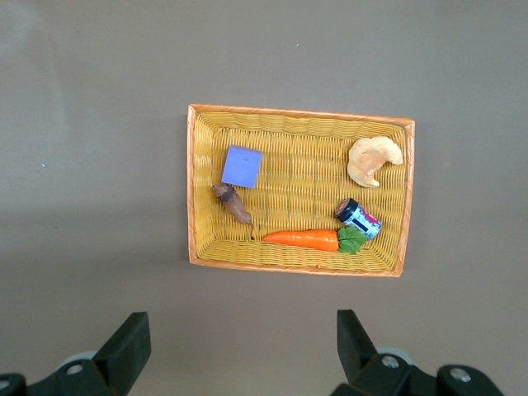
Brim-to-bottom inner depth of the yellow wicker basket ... 6.5 cm
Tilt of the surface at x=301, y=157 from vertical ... 87 deg
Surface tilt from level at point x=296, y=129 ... 63 deg
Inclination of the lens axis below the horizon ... 83 deg
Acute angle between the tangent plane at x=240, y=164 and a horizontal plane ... 4 deg
